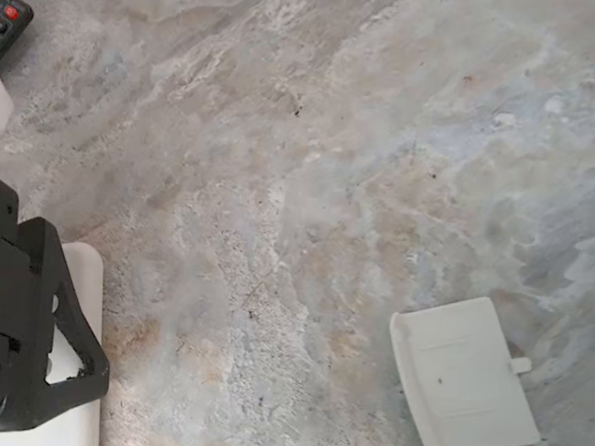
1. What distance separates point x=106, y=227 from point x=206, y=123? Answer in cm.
6.6 centimetres
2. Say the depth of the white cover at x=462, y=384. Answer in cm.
23.2 centimetres
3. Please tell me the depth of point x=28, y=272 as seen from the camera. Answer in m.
0.158 metres
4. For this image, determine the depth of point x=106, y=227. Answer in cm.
26.3 centimetres
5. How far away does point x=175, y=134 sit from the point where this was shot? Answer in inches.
10.9 inches
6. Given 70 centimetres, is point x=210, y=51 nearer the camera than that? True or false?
true
